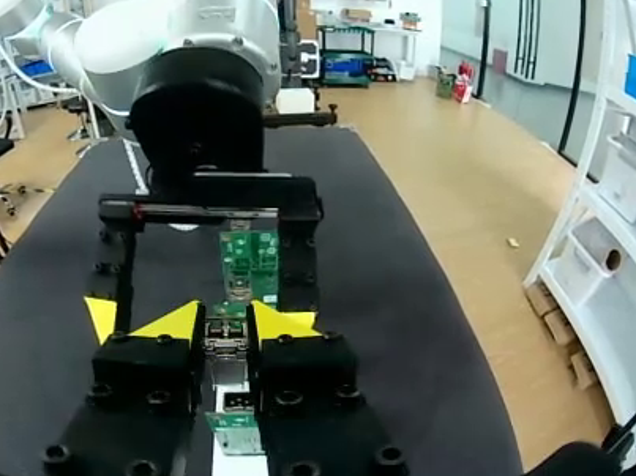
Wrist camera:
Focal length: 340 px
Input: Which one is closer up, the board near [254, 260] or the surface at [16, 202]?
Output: board near [254, 260]
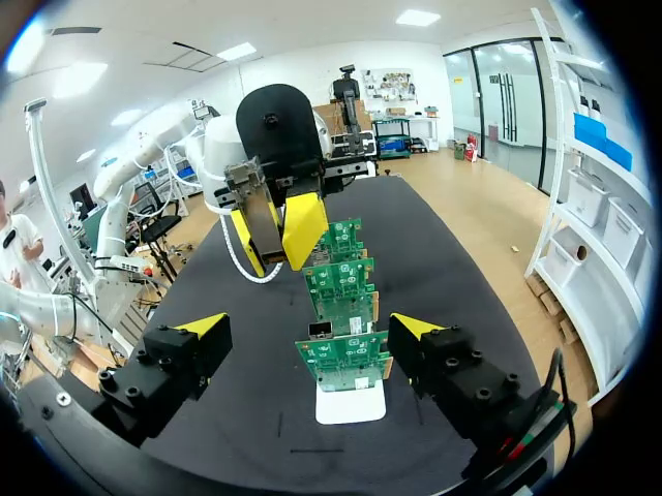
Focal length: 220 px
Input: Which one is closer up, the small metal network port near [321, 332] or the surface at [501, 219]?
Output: small metal network port near [321, 332]
